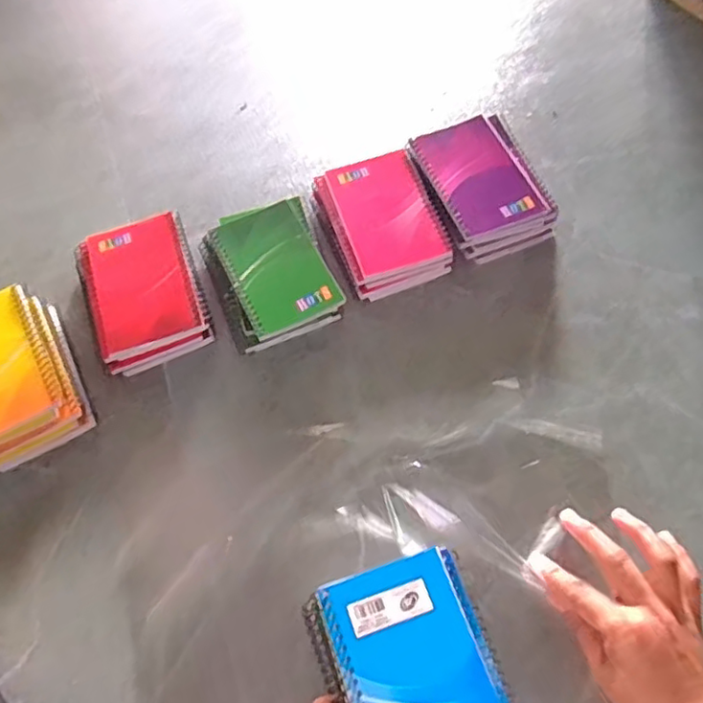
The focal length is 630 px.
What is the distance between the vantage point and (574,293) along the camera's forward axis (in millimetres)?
562

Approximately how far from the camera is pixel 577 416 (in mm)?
503

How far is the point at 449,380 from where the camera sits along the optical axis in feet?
1.723

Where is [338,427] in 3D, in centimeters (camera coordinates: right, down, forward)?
(-1.0, 6.1, 50.6)

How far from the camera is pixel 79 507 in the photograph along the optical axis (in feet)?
1.638

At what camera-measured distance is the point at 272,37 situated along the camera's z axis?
755mm

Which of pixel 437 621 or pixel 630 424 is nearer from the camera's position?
pixel 437 621

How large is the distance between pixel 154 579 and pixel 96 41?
0.649 metres

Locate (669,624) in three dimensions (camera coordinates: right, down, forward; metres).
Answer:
(0.194, 0.167, 0.386)

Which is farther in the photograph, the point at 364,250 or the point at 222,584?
the point at 364,250

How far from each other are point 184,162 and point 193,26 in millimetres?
237

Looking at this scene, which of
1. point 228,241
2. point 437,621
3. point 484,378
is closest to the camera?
point 437,621

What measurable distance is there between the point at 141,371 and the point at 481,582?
32.6 centimetres

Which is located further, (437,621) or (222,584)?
(222,584)

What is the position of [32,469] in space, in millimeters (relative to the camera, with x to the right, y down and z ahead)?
(-256, 95, 508)

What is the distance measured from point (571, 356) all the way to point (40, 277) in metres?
0.484

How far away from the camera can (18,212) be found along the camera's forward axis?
62.4cm

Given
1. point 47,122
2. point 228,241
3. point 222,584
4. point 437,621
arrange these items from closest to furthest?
point 437,621 < point 222,584 < point 228,241 < point 47,122

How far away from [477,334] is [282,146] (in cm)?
30.3

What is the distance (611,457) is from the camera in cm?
48.4

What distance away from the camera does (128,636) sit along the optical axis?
450 mm

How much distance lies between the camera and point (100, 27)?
2.590 feet

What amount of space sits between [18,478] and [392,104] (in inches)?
20.56
